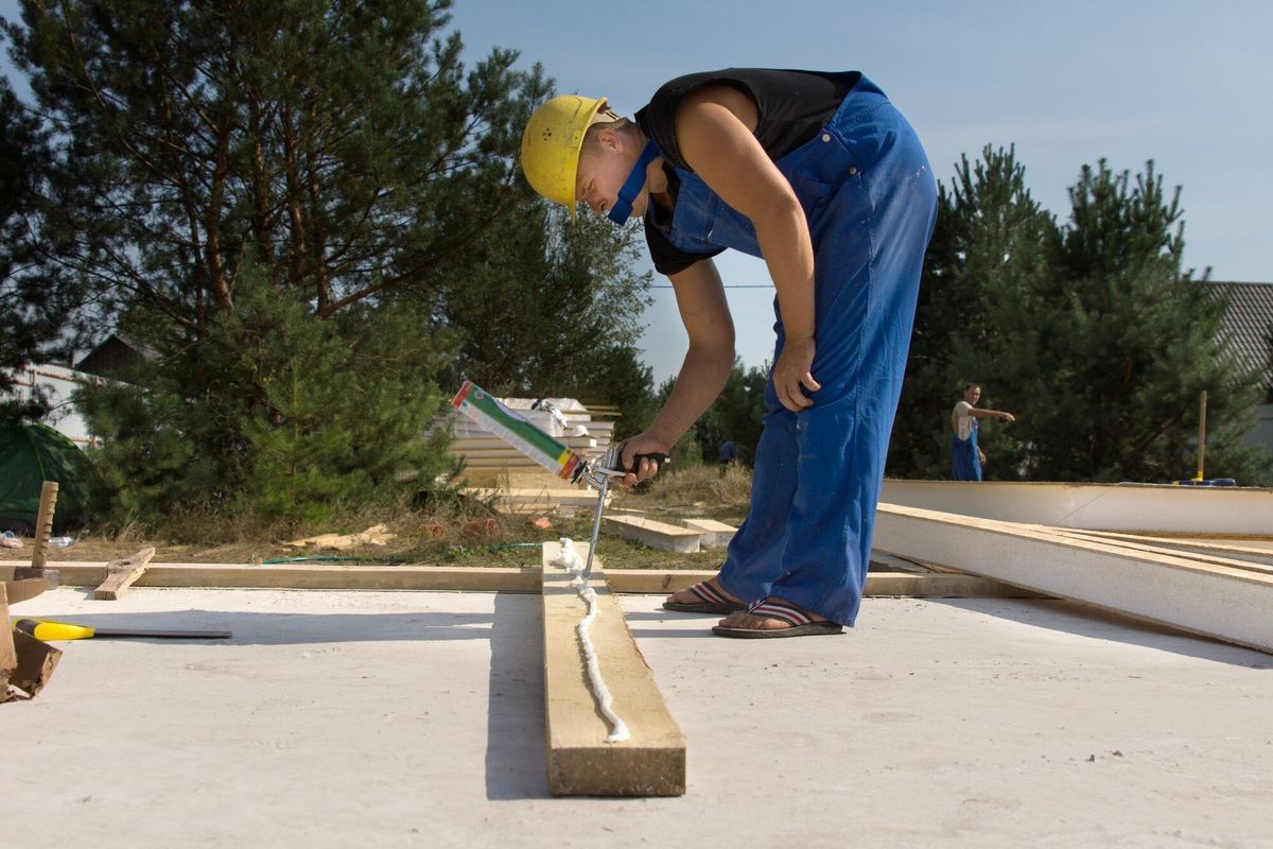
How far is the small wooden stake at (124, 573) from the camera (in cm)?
318.0
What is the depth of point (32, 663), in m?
1.830
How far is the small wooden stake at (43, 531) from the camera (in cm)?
304.7
